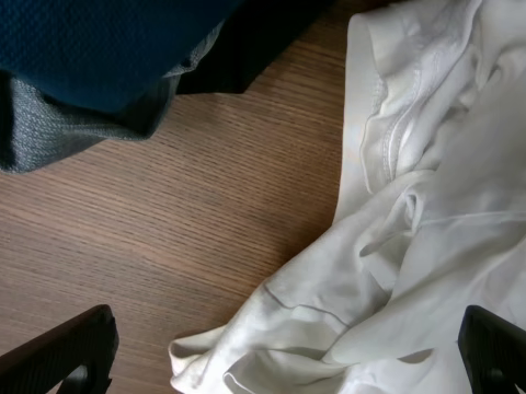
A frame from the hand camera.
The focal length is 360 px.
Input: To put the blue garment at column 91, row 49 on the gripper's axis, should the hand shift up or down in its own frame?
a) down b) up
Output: b
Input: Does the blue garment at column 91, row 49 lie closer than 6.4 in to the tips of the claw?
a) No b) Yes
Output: b
